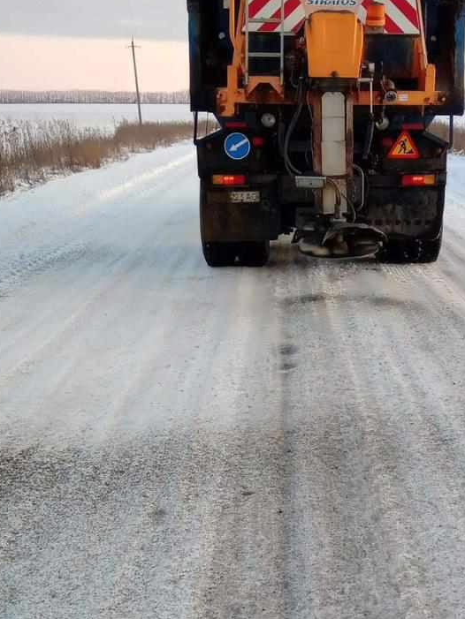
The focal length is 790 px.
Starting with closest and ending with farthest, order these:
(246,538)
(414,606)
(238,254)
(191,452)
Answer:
1. (414,606)
2. (246,538)
3. (191,452)
4. (238,254)

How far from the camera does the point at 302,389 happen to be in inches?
176

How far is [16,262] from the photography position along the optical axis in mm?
8714

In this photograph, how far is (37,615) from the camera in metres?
2.58

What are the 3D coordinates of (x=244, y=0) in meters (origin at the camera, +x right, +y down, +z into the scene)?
(0.13, -2.76, 7.38)

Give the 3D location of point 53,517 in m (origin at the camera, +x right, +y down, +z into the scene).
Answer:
(-0.71, 0.84, 3.22)

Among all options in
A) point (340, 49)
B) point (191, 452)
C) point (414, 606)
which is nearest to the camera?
point (414, 606)

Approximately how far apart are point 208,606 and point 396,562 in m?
0.69

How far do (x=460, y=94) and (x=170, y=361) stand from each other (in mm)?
4341

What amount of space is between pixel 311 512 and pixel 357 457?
542mm

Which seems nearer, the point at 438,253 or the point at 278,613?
the point at 278,613

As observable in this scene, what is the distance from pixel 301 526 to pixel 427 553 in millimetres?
506

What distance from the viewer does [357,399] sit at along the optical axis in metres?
4.29

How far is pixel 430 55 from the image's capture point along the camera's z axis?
7893 mm

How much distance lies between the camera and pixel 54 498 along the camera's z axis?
339 cm

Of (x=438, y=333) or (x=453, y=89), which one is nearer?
(x=438, y=333)

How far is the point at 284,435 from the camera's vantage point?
3872 mm

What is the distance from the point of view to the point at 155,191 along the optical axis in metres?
16.3

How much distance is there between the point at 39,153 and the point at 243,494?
17.9 meters

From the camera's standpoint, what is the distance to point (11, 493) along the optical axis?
11.3 feet

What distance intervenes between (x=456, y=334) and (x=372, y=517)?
269 centimetres

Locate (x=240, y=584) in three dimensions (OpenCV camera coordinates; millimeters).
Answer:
(28, 948, 2686)

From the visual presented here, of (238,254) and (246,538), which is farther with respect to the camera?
(238,254)
